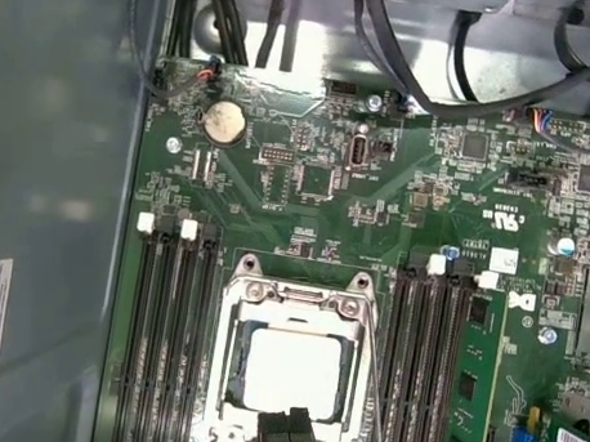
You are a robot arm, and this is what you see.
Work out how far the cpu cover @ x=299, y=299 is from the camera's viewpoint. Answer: Approx. 24.4 centimetres.
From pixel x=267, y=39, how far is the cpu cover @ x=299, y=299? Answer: Approx. 13.6 centimetres.
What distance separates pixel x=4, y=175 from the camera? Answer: Approx. 13.4 centimetres.
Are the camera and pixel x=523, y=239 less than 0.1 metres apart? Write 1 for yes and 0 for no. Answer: 0
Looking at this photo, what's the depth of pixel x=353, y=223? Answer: Approx. 25.3 centimetres.
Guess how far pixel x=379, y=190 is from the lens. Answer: Approx. 25.4 centimetres.
